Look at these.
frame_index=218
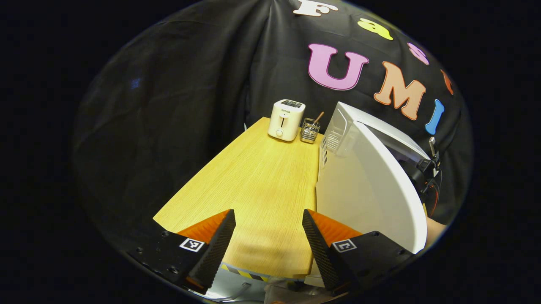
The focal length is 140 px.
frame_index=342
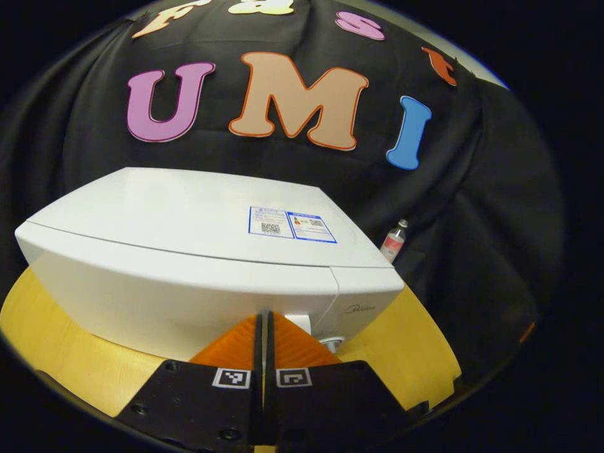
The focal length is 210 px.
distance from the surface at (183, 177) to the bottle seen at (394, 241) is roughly 508 mm
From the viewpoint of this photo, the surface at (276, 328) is 111 mm away.
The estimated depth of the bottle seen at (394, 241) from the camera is 500 mm.
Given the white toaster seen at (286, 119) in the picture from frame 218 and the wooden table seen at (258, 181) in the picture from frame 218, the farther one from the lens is the white toaster.
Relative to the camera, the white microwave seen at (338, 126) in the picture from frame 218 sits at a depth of 361 mm.
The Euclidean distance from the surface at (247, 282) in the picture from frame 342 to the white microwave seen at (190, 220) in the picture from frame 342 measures 89 mm.
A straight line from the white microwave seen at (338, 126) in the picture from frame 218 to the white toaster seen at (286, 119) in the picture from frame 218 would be 211 mm long.
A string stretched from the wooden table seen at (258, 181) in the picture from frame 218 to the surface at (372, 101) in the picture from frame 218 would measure 716 mm.
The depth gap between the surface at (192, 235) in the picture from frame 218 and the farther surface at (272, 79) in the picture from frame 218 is 578 mm.
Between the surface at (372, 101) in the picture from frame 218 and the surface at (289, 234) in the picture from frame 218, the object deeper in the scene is the surface at (372, 101) in the picture from frame 218.
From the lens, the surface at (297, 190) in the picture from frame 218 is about 359 mm away.
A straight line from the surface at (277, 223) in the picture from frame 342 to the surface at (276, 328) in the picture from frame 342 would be 111 mm long.
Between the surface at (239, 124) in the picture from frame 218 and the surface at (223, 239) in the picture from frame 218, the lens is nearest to the surface at (223, 239) in the picture from frame 218.
